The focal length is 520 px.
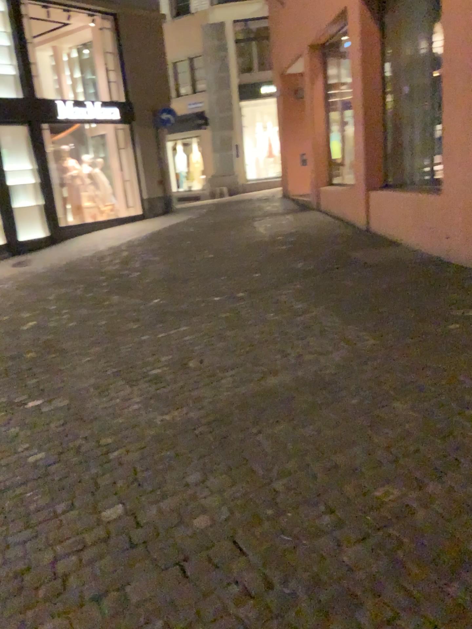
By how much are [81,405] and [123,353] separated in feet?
2.98

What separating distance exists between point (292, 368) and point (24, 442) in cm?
170

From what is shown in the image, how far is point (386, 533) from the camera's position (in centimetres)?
186

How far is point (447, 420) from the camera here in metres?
2.51

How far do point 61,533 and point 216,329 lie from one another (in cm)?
250

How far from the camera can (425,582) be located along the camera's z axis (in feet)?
5.36

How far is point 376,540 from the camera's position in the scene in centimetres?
184

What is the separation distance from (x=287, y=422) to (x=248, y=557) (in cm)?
96

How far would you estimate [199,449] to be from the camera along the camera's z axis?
8.69 feet

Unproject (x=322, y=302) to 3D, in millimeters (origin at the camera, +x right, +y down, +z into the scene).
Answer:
(782, -48, 4715)

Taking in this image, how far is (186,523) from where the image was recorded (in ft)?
6.92

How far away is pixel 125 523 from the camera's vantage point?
2.18m

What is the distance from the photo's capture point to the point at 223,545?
76.7 inches

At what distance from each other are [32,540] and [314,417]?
56.7 inches

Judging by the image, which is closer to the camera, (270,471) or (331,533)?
(331,533)

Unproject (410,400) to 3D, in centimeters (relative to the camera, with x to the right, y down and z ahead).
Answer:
(92, 49, 276)

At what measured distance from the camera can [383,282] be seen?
4.99 meters

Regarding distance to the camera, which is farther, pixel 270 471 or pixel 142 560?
pixel 270 471

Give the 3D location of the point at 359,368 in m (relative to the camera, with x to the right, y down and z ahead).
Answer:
(0.77, 0.38, 3.26)

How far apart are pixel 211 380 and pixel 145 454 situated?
2.87ft
